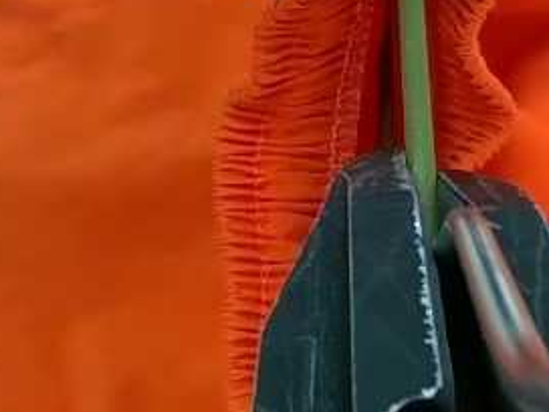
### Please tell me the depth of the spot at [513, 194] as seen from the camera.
80 mm

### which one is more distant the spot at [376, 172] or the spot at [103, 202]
the spot at [103, 202]

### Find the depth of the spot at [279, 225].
132 mm

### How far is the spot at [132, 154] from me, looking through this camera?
248 mm

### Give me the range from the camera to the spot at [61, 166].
253 mm

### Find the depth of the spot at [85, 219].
242 mm

